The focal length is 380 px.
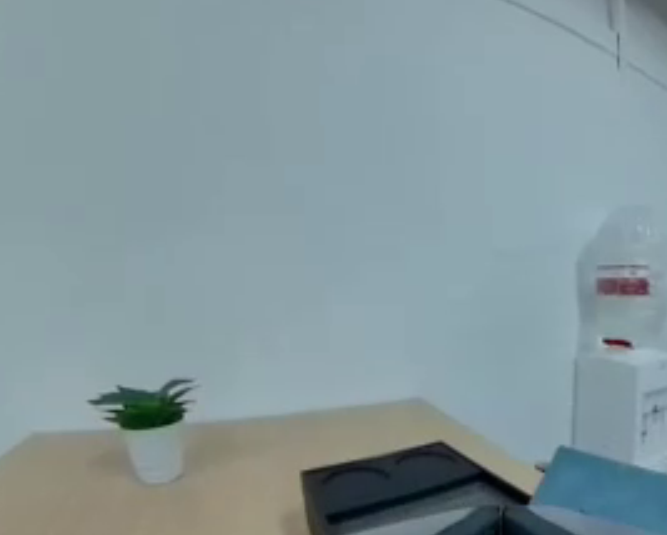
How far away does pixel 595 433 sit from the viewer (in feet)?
3.12

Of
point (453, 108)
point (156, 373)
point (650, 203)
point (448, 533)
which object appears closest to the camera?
point (448, 533)

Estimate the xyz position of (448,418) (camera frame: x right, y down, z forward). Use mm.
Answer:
(244, 345, 789)

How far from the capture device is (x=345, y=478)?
0.41 meters

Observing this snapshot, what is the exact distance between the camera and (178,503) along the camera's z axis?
1.687 ft

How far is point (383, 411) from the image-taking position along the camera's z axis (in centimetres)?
89.2

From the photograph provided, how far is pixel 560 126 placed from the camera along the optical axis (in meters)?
1.15

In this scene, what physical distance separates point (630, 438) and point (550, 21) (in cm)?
156.0

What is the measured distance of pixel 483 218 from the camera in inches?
41.97

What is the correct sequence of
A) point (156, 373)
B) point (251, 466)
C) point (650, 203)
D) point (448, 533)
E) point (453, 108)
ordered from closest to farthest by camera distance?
point (448, 533) → point (251, 466) → point (156, 373) → point (453, 108) → point (650, 203)

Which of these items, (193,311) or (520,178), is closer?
(193,311)

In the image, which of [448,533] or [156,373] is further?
[156,373]

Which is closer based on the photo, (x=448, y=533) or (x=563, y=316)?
(x=448, y=533)

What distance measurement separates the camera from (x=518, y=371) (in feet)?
3.45

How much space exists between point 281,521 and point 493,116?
1182 mm

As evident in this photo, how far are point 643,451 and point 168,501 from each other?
1.24 metres

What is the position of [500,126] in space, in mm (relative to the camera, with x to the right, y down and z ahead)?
(495, -468, 1103)

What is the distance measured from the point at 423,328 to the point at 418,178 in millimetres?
418

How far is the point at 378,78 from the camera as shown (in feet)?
3.42

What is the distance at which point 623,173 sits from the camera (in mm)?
1192

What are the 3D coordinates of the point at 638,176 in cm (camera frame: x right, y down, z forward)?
(120.3, -43.7, 121.1)

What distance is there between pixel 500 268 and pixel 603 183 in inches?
23.68

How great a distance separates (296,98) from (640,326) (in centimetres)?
121.0
